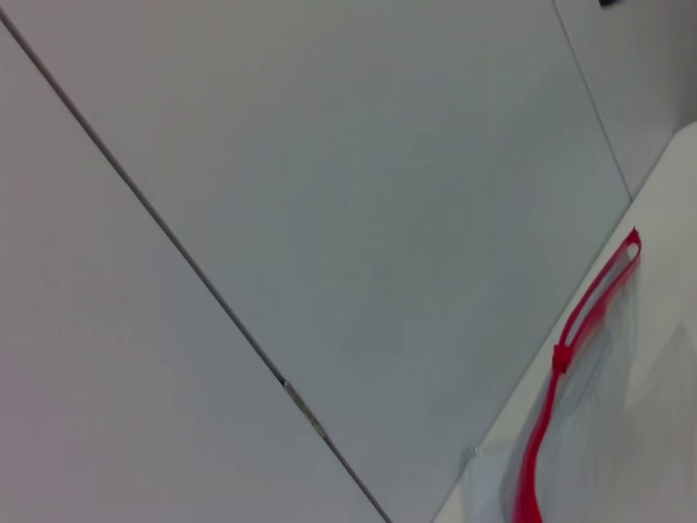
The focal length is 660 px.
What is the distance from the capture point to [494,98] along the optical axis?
50.8cm

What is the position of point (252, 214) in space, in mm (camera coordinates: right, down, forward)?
(-51, -29, 377)

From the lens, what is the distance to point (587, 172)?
589mm

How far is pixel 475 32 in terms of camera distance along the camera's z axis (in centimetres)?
49.1

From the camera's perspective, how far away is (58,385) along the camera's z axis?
31.3 centimetres

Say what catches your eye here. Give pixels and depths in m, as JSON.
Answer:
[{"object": "zipper", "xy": [577, 328], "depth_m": 0.530}]

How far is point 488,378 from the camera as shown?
1.663 ft

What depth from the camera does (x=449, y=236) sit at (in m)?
0.480

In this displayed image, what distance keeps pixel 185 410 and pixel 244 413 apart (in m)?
0.036

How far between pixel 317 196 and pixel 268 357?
0.334 ft

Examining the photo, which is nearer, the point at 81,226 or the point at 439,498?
the point at 81,226

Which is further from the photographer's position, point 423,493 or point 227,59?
point 423,493

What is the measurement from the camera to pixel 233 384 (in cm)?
37.0

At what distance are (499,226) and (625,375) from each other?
0.140m

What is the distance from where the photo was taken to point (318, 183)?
405 millimetres

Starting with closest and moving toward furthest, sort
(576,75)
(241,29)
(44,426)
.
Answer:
(44,426) → (241,29) → (576,75)

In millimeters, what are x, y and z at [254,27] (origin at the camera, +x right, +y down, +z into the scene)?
(-49, -133, 374)

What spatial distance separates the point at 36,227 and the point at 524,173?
1.213 feet
